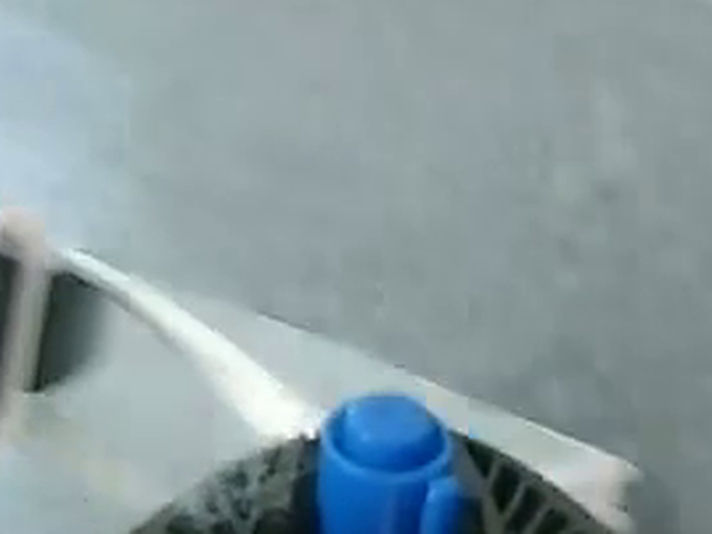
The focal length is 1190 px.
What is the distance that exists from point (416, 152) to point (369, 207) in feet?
0.138

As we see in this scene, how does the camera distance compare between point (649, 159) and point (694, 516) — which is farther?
point (649, 159)

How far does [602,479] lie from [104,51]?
395 millimetres

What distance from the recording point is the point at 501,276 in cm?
51.4

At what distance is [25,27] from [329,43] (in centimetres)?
19.0

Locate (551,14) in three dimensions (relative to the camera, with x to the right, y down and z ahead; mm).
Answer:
(105, -136, 633)

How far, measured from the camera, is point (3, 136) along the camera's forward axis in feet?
2.123

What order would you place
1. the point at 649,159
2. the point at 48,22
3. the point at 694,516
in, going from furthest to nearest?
the point at 48,22 > the point at 649,159 > the point at 694,516

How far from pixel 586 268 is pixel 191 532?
1.353 ft

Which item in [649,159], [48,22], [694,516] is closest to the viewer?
[694,516]

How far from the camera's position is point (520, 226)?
1.746 ft

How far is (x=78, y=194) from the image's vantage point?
1.984 feet

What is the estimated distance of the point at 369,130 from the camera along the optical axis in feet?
1.958

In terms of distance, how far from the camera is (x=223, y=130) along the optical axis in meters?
0.617

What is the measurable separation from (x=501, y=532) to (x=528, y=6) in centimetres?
56.2

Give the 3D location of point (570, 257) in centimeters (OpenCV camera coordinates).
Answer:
(9.3, -0.4, 51.4)

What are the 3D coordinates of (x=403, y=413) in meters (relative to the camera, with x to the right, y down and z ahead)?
(0.005, 0.015, 0.124)

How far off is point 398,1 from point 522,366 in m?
0.272

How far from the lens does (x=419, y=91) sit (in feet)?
2.006

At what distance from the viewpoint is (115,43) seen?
688mm

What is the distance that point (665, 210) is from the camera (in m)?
0.523

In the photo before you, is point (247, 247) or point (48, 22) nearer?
point (247, 247)

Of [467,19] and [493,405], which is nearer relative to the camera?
[493,405]
